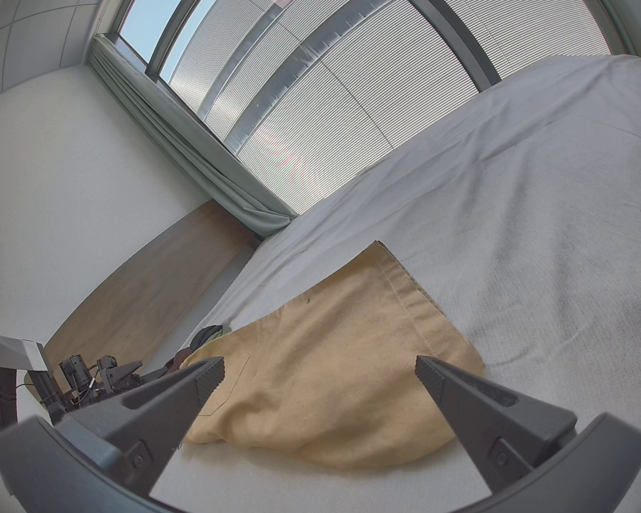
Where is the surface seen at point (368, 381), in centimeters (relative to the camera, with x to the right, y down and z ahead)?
(3.5, 9.1, 13.6)

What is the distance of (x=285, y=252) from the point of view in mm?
719

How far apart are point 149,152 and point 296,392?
1.654 metres

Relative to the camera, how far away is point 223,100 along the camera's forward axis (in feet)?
3.331

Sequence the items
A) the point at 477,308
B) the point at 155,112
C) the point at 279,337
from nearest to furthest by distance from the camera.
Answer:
1. the point at 477,308
2. the point at 279,337
3. the point at 155,112

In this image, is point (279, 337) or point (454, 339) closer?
point (454, 339)

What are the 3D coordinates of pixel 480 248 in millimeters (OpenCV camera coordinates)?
(158, -8, 173)

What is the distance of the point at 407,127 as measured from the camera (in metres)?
0.901

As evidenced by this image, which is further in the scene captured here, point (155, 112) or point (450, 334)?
point (155, 112)

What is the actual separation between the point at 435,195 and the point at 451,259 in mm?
164

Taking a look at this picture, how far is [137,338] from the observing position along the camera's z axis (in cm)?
67.1

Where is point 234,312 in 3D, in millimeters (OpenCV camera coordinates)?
(-267, 172, 598)

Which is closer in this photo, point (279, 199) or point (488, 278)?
point (488, 278)

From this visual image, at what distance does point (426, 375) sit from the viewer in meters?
0.081

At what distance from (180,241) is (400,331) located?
3.991 feet

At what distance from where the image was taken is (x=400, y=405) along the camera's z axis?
0.112 metres

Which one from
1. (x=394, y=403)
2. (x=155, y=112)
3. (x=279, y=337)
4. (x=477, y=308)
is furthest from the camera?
(x=155, y=112)

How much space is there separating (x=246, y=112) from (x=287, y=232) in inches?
31.11

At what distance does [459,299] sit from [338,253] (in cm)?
27.1

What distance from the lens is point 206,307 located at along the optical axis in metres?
0.975

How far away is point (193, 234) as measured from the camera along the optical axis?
42.90 inches

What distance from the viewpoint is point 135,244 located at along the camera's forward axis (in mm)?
842

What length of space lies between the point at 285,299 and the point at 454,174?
401 mm
